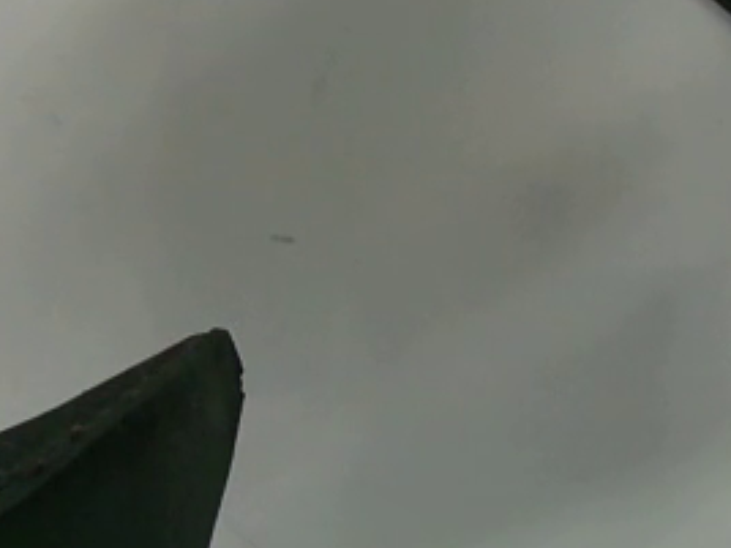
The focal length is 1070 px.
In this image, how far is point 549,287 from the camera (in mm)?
204

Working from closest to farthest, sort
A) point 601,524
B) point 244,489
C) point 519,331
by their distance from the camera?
point 519,331 → point 601,524 → point 244,489

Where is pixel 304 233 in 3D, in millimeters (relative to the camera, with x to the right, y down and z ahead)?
(-11, -8, 213)

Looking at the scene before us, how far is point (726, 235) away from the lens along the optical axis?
188 mm

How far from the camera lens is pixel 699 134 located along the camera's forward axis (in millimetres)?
180

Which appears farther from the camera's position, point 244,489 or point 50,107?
point 244,489

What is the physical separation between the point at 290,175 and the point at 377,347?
0.041 m

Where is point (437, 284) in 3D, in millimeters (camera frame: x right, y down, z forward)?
(14, 2, 211)

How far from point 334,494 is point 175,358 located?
0.384ft

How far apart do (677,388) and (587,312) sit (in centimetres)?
2.5

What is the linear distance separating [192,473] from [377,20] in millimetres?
87

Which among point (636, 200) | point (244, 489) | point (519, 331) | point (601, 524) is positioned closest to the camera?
point (636, 200)

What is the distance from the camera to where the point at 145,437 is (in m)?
0.124

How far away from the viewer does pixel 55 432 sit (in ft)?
0.370

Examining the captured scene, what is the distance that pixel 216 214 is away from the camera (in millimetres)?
217

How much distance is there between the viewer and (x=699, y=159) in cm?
18.2

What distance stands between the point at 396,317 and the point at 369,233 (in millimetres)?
20

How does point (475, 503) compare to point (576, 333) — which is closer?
point (576, 333)

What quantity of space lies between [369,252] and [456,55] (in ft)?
0.148

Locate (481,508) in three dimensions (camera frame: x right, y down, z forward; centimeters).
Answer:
(2.6, 5.2, 23.8)

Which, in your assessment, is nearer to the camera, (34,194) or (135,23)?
(135,23)

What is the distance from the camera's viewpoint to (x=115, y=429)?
11.6 centimetres

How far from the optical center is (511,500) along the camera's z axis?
0.770ft
